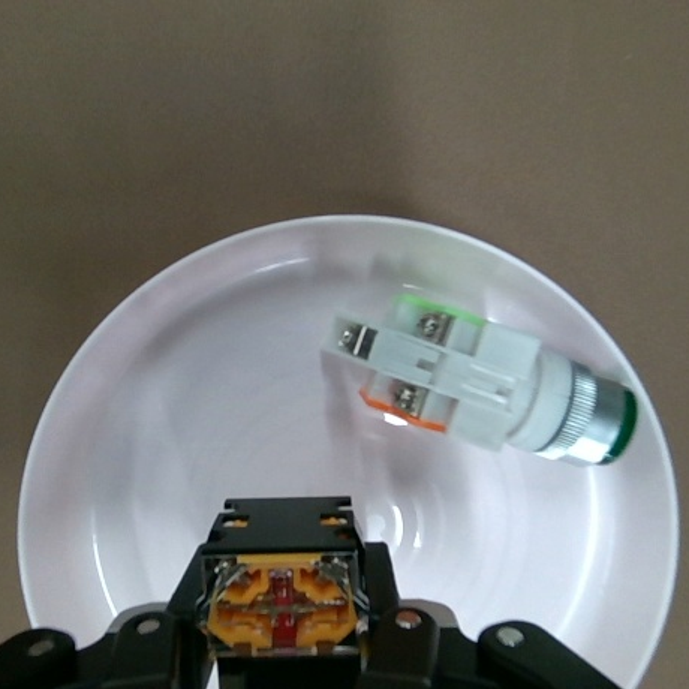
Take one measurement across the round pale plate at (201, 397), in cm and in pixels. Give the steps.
Physical size ~ 17.3 cm
Edges: (42, 415), (671, 467)
Size in pixels = sqrt((671 - 42)**2 + (467 - 415)**2) = 631 px
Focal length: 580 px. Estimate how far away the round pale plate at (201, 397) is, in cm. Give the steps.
Depth = focal length * physical size / size in pixels = 580 * 17.3 / 631 = 15.9 cm
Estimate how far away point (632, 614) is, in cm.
17.0
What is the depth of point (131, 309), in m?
0.156
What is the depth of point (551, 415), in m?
0.143
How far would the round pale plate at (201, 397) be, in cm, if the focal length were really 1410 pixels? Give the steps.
Depth = focal length * physical size / size in pixels = 1410 * 17.3 / 631 = 38.7 cm
